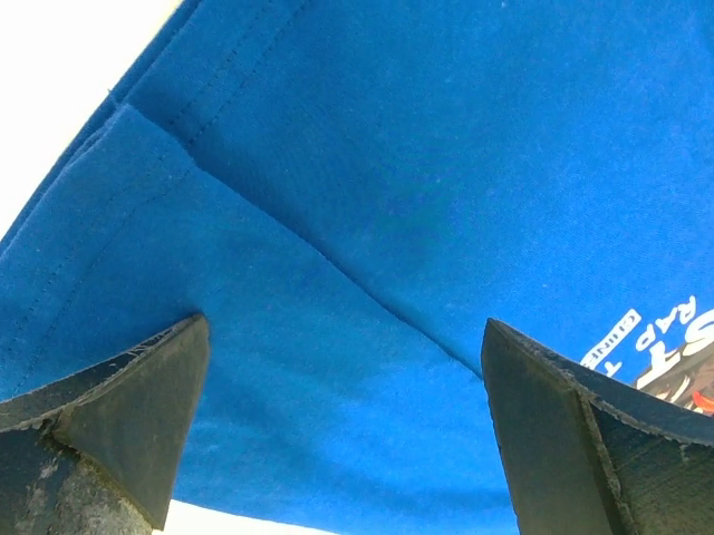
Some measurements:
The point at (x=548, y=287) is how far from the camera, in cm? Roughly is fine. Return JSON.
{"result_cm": 20}
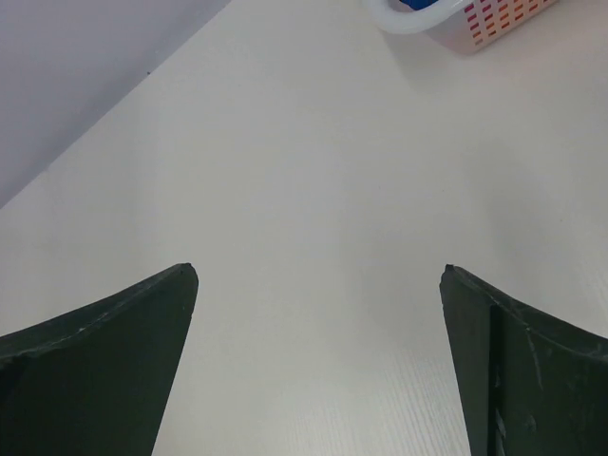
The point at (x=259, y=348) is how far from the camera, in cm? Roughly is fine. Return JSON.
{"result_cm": 39}
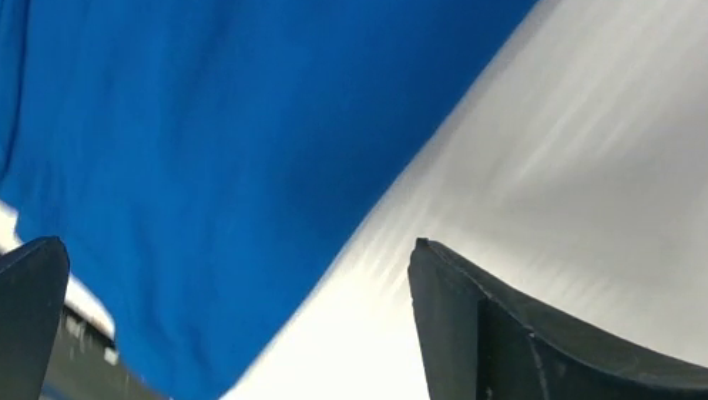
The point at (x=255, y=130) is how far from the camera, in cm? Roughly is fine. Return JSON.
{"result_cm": 17}
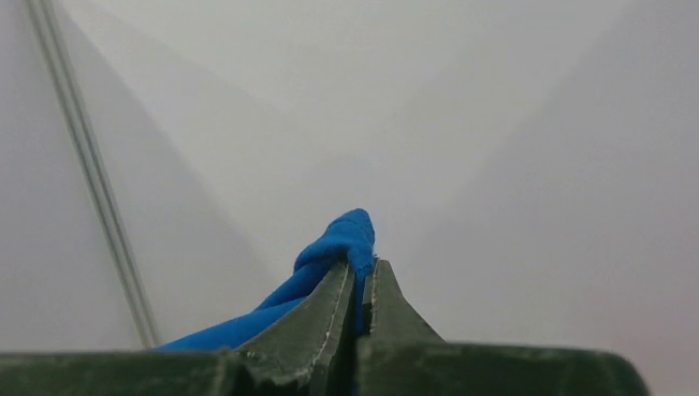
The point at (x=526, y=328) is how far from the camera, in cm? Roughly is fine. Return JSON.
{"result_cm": 72}
